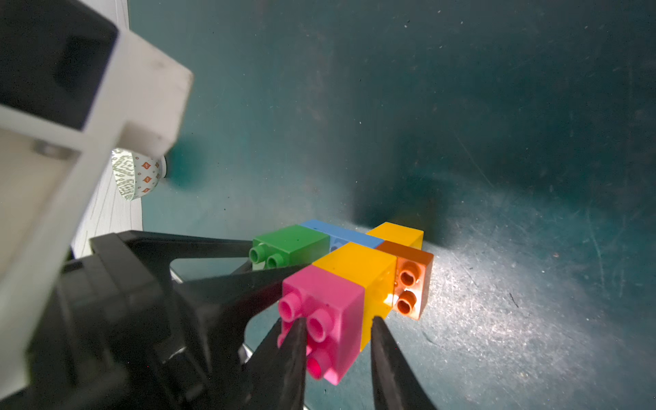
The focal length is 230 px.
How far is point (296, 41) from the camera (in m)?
0.222
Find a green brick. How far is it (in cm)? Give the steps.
Pixel: (295, 245)
Endpoints: (250, 250), (329, 240)
Apparent span = sqrt((329 - 250)**2 + (250 - 240)**2) = 80 px
Physical span ~ 5.1 cm
Depth = focal length * physical span / apparent span = 230 * 5.1 / 80 = 14.7 cm
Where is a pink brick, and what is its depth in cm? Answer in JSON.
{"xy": [322, 298], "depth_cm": 9.0}
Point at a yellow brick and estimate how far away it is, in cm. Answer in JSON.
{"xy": [356, 262], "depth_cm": 11.7}
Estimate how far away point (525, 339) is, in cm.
14.8
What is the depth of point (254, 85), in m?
0.261
